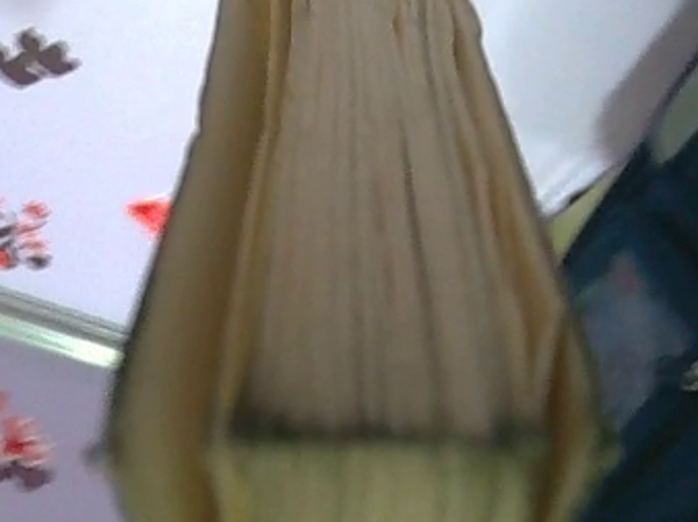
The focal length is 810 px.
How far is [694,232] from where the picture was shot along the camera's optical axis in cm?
37.3

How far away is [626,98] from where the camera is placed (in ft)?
1.775

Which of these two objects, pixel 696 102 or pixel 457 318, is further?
pixel 696 102

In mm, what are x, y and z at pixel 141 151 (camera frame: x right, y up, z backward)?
(-161, 84, -629)

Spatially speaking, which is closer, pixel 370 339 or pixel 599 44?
pixel 370 339

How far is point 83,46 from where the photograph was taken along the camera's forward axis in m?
0.557

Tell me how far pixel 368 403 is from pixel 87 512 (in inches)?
30.60

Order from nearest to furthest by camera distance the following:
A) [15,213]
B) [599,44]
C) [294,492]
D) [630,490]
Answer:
[294,492], [630,490], [599,44], [15,213]

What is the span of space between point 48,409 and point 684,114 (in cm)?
63.7

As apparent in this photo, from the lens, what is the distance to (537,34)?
512mm

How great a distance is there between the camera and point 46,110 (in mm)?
604

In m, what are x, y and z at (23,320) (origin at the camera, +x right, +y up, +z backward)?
(-0.328, -0.060, -0.793)

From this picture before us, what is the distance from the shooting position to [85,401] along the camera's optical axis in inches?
31.53

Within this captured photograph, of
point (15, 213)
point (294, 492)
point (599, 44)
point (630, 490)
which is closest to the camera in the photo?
point (294, 492)

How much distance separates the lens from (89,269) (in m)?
0.754

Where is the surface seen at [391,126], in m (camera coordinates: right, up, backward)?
(0.003, 0.010, -0.062)

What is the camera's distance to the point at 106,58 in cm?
56.3

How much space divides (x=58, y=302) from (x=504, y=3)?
1.731ft

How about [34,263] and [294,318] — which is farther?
[34,263]

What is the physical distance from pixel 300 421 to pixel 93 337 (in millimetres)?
820

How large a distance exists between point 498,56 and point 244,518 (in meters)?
0.515

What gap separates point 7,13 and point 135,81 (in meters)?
0.092

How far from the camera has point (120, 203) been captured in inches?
26.65
